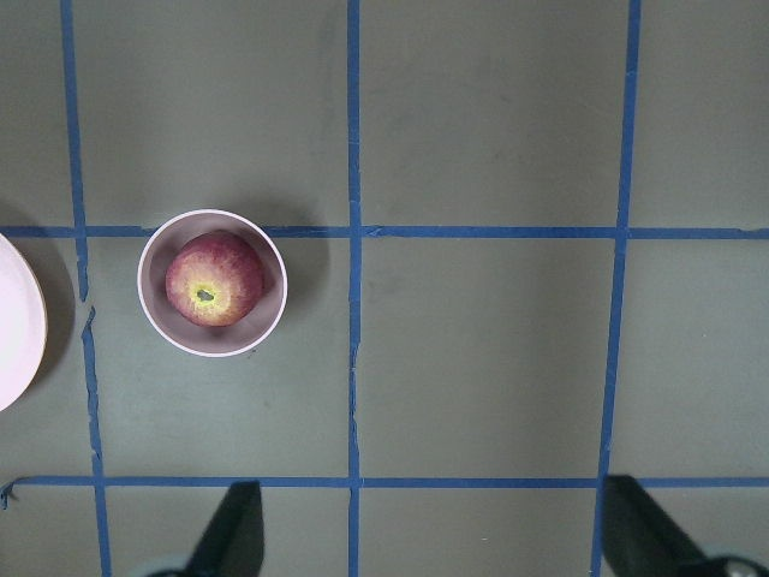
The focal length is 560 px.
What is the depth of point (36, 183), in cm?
49.0
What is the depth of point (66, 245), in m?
0.499
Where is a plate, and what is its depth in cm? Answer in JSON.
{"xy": [25, 323], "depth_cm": 50.3}
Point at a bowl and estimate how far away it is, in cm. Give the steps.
Position in the image: (207, 341)
Opposite edges: (137, 283), (286, 283)
Size in pixels = 286 - 137 = 149 px
Physical size ≈ 12.0 cm
Distance = focal length · physical size / size in pixels = 560 · 12.0 / 149 = 45.1 cm
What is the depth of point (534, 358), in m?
0.516
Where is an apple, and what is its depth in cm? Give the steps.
Position in the image: (214, 279)
Opposite edges: (181, 314), (249, 246)
Size in pixels = √((249 - 181)² + (314 - 246)²) = 96 px
Physical size ≈ 7.7 cm
Distance = focal length · physical size / size in pixels = 560 · 7.7 / 96 = 44.9 cm
